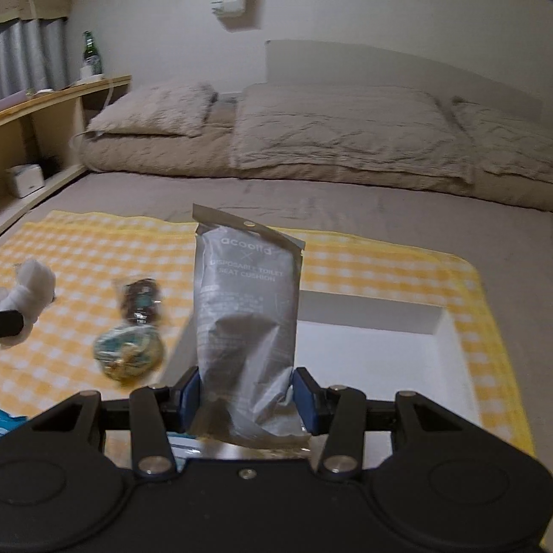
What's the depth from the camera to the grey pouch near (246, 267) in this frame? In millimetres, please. About 145 mm.
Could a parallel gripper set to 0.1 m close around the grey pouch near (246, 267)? Yes.
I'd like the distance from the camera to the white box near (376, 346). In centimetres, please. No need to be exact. About 38 cm.
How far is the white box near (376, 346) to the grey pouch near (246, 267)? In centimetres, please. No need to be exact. About 29 cm.
